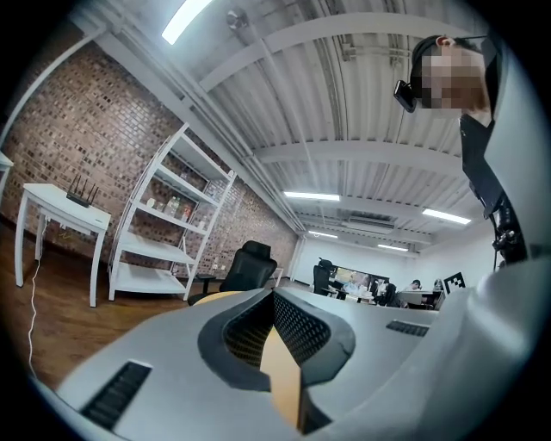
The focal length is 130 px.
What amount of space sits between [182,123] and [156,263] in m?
2.047

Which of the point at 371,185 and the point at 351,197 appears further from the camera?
the point at 351,197

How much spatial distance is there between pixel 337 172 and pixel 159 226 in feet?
10.184

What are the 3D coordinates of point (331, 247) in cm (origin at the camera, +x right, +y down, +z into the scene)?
(234.1, 112.4, 491.2)

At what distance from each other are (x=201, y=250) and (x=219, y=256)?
39.48 inches

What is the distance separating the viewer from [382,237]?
387.6 cm

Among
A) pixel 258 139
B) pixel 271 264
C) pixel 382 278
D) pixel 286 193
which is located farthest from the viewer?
pixel 382 278

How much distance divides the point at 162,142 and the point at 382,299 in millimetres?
6770

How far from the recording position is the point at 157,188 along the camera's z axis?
4.472 feet

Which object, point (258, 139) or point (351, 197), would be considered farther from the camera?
point (351, 197)

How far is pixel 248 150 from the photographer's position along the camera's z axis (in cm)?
197.5

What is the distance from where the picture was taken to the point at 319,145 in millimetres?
1777

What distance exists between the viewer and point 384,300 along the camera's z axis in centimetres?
320.1

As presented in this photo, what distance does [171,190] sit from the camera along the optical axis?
1.532m

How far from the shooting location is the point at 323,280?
73.90 inches

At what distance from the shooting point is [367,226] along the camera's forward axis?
10.386 feet

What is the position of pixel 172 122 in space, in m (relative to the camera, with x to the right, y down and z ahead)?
(-1.376, -1.338, 1.278)

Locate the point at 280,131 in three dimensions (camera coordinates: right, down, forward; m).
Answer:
(0.123, -1.424, 1.864)

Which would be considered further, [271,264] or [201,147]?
[201,147]

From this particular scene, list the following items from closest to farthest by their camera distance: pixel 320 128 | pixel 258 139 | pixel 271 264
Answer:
1. pixel 271 264
2. pixel 320 128
3. pixel 258 139

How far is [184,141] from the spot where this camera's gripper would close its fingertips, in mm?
1593

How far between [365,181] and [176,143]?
307.9 centimetres

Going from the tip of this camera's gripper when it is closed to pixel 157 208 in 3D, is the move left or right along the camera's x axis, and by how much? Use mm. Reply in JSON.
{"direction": "left", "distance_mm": 1264}

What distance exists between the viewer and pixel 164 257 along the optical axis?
43.32 inches

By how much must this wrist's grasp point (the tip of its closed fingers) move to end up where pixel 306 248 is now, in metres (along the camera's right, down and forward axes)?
(1.391, 1.156, 5.185)

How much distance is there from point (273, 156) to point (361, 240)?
4.396m

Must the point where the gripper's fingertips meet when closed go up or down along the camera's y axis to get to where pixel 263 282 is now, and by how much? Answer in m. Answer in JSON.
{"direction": "down", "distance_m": 0.567}
